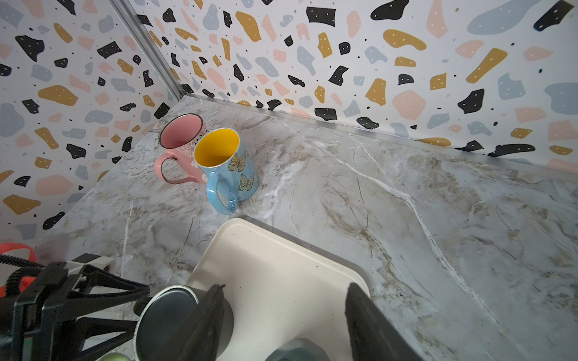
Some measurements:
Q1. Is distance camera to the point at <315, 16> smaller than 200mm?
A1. Nope

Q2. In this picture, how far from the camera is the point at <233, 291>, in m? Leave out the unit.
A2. 0.325

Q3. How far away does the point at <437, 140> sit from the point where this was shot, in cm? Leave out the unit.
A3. 41.9

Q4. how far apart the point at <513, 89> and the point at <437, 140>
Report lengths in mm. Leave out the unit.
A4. 128

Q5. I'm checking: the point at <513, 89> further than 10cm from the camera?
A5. Yep

